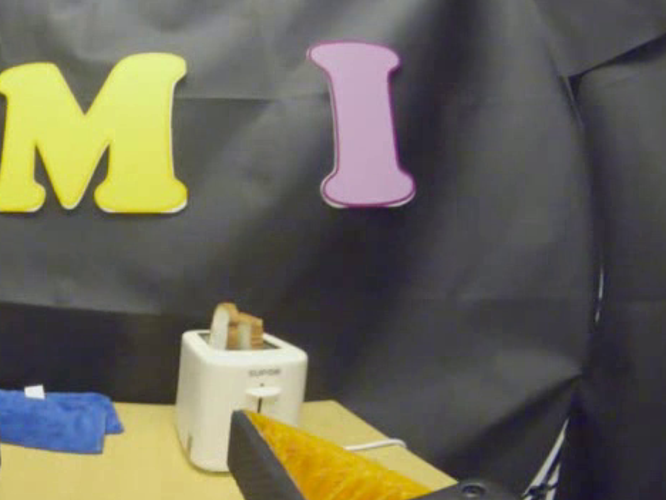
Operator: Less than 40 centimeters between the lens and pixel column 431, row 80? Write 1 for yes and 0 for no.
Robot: 0
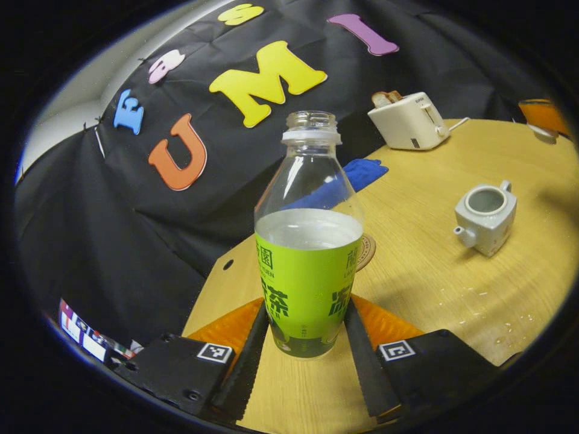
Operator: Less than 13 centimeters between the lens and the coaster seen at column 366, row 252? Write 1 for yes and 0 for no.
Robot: 0
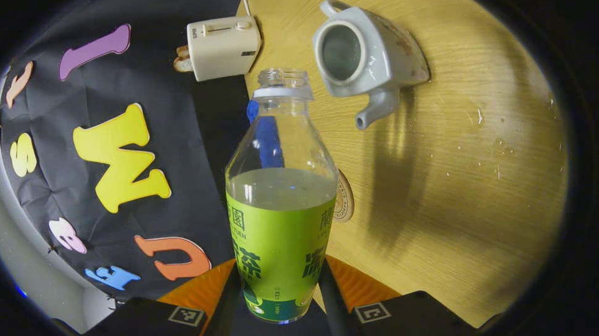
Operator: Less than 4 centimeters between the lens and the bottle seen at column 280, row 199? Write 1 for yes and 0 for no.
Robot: 0
